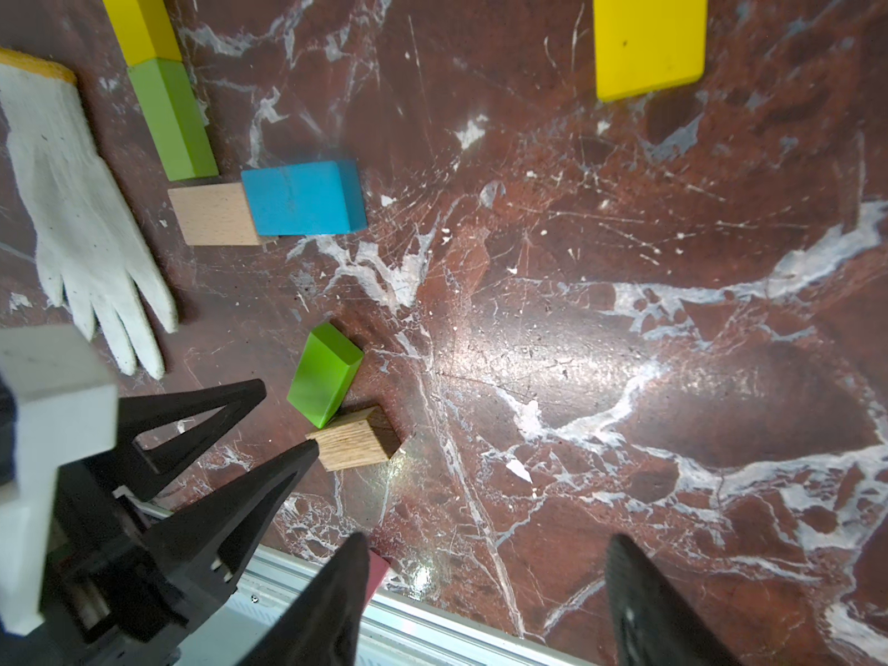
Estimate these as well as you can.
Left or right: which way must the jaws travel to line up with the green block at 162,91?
Left.
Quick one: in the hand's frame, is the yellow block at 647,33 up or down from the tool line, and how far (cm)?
11 cm up.
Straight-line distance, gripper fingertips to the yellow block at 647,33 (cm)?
14 cm.
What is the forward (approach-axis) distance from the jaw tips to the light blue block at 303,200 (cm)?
12 cm.
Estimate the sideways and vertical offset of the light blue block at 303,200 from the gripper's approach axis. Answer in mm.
87 mm to the left and 62 mm up.
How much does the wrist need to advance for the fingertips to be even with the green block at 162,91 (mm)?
150 mm.
